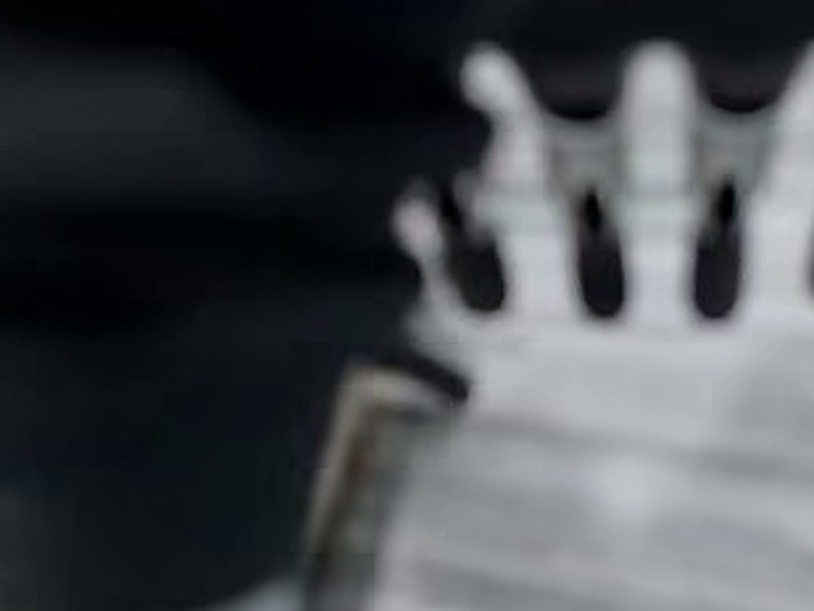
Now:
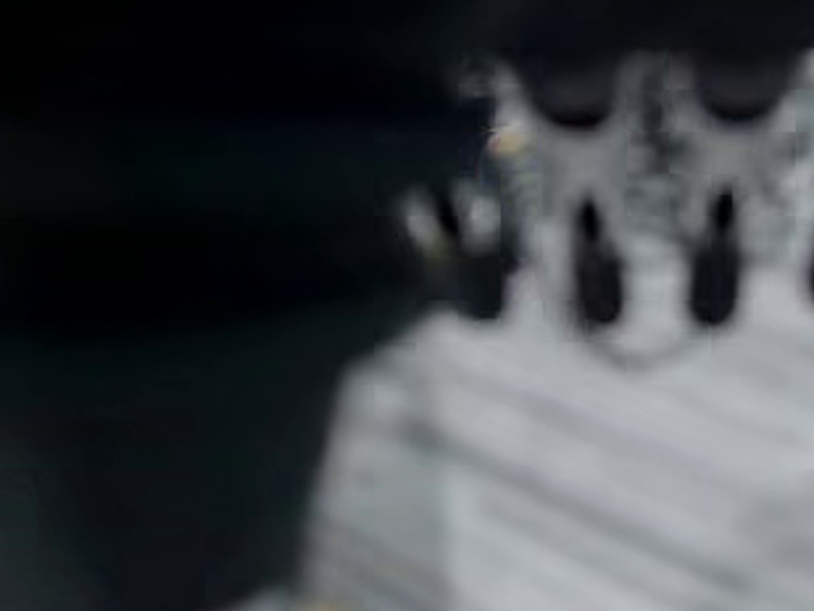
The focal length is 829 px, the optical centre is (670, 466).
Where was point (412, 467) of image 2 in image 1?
hidden
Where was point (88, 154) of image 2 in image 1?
on the gripper
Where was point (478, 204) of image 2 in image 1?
on the gripper
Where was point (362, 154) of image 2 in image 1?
on the gripper
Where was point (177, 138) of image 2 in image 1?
on the gripper
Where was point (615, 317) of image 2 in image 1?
on the gripper
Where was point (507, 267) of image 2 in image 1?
on the gripper
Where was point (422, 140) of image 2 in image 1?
on the gripper
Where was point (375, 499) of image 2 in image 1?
hidden
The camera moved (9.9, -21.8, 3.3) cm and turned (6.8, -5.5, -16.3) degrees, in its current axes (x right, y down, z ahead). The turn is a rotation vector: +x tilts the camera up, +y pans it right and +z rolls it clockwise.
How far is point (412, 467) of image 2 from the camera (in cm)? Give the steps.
Match in image 1: hidden, so can't triangulate
Depth ≈ 86.8 cm
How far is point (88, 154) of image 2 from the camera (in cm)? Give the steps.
Match in image 1: it moves with the camera, so can't triangulate
Depth ≈ 6.2 cm
